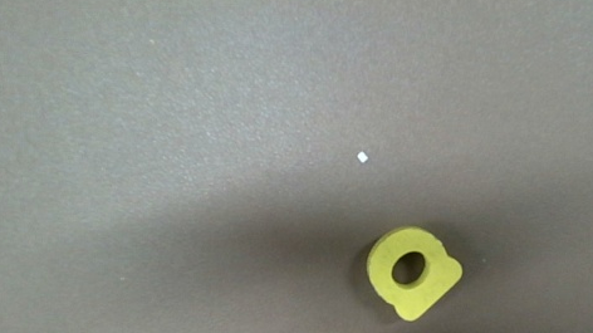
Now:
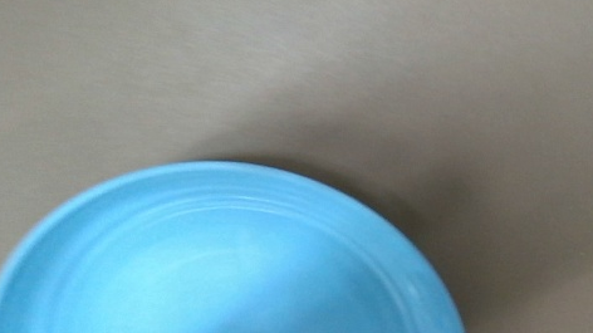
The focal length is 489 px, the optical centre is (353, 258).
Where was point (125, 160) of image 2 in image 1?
out of view
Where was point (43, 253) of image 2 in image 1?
out of view
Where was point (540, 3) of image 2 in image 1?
[14, 67]
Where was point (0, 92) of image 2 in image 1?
out of view
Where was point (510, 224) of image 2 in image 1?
out of view
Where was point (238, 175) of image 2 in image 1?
out of view
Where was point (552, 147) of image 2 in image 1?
[33, 266]
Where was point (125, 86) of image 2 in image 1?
out of view
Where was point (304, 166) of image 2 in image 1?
out of view
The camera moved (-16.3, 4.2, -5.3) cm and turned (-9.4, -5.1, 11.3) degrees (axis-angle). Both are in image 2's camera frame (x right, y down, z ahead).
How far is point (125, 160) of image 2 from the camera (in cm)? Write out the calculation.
Same point in image 1: out of view, so can't triangulate
Depth ~ 19.4 cm
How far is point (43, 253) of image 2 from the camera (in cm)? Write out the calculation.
Same point in image 1: out of view, so can't triangulate
Depth ~ 18.3 cm
